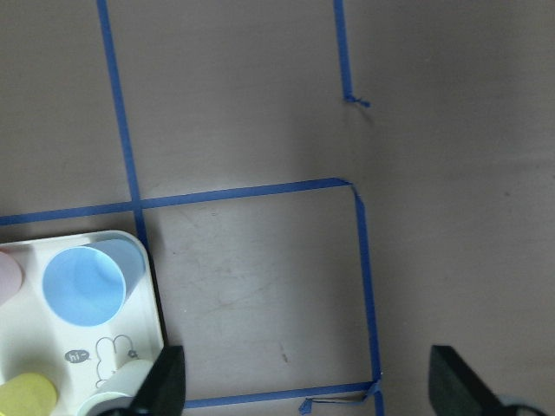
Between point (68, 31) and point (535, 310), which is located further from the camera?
point (535, 310)

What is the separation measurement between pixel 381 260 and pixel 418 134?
141 millimetres

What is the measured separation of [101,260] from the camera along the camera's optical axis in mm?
442

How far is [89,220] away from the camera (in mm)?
440

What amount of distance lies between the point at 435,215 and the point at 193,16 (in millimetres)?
329

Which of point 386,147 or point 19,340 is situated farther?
point 19,340

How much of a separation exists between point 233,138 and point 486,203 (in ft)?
0.927

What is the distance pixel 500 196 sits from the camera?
436mm

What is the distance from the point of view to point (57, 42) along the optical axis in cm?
41.3

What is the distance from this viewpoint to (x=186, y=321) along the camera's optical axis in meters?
0.455

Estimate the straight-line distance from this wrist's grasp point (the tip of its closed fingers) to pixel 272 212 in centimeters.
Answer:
28.3

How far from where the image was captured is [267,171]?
1.415 feet

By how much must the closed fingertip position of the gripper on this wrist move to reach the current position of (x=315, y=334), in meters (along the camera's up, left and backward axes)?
(-0.085, -0.028, -0.296)

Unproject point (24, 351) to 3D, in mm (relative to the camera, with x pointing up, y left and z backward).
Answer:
(-163, 292, -459)

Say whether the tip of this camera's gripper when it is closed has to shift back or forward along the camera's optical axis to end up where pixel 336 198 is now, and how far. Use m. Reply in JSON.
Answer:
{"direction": "forward", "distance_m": 0.275}

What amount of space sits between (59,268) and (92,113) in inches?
6.39

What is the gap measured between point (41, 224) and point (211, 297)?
203mm

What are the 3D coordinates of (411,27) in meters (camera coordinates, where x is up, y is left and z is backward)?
(0.187, -0.135, -0.412)

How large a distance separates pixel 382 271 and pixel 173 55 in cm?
32.1

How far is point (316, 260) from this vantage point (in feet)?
1.458

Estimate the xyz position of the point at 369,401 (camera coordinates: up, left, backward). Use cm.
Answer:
(-22.3, -10.5, -46.7)

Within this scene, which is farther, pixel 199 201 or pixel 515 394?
pixel 515 394

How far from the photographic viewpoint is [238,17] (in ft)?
1.347

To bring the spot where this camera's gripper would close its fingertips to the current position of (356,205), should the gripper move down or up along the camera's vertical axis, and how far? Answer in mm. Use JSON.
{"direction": "up", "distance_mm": 62}

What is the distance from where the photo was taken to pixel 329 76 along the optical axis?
41.8cm
